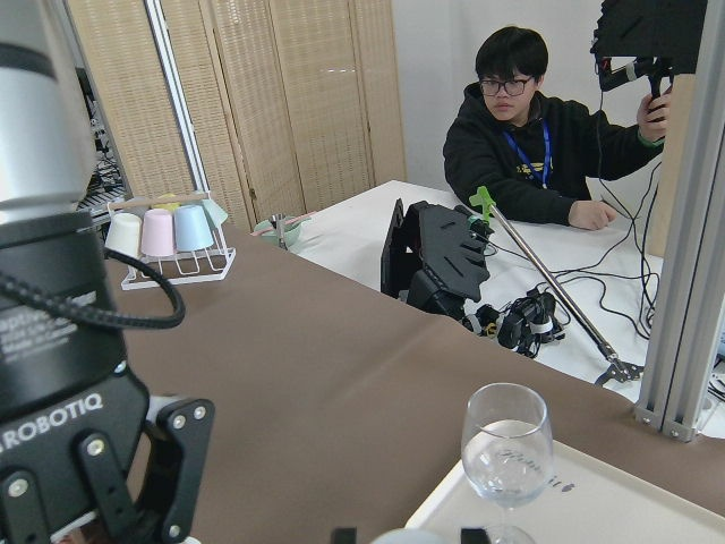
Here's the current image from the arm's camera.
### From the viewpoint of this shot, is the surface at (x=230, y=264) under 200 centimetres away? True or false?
True.

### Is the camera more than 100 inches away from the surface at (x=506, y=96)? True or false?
False.

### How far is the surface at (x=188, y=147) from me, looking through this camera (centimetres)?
133.5 centimetres.

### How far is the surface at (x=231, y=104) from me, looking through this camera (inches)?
72.3 inches.

